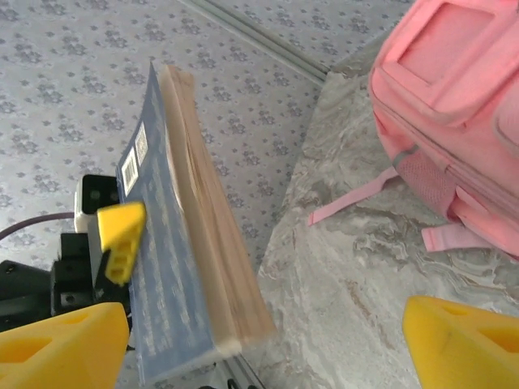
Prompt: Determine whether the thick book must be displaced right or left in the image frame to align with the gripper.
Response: Right.

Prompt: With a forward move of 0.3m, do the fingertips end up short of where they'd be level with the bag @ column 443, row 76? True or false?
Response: False.

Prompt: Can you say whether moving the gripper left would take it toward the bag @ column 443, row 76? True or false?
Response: False.

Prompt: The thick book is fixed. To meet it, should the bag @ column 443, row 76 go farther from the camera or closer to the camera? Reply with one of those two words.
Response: Closer.

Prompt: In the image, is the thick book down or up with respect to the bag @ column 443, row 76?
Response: Down.

